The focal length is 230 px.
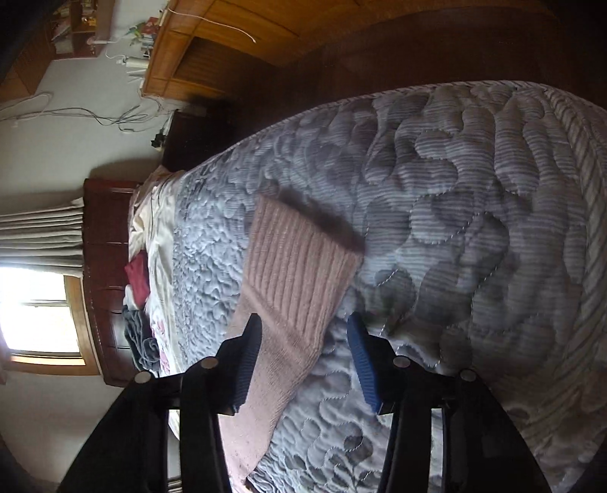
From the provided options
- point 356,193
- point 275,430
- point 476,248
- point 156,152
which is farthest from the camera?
point 156,152

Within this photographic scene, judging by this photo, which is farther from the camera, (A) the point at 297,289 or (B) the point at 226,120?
(B) the point at 226,120

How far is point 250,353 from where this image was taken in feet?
0.31

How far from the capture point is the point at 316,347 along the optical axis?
0.13m

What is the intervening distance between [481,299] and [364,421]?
0.09 metres

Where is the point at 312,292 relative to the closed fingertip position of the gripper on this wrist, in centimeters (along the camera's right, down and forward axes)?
(0.4, -1.6, 0.6)

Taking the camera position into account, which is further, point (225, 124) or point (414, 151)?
point (225, 124)

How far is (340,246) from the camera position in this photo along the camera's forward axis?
118 millimetres

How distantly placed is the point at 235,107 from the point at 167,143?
0.61 meters

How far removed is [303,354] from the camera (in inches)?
5.58

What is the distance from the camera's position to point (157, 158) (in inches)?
58.17

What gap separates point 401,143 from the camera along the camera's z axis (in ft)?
0.29

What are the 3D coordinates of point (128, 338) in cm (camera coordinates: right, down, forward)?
(-119.7, 54.9, 118.2)

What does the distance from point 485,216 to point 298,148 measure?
12.1cm

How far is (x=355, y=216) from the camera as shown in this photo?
11.0 centimetres

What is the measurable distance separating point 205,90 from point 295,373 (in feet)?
6.34

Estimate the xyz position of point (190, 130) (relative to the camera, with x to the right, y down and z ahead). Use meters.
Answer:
(-0.777, -0.878, 1.282)

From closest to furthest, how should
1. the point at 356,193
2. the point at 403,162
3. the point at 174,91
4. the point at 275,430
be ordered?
the point at 403,162
the point at 356,193
the point at 275,430
the point at 174,91

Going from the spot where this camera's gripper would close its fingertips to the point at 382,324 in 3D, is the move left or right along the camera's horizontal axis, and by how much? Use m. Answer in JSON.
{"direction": "right", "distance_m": 0.035}

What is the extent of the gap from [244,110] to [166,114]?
2.357 feet

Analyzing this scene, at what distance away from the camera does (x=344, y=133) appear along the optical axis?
0.11m

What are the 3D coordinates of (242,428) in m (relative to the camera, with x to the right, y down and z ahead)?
(-0.081, 0.224, 0.238)

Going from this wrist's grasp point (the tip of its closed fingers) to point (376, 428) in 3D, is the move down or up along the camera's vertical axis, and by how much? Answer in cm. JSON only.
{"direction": "down", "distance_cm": 5.4}

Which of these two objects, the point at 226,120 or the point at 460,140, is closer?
the point at 460,140

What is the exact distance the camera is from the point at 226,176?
0.23 meters

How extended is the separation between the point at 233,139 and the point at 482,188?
5.554ft

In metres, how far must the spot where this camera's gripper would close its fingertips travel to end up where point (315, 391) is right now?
0.05
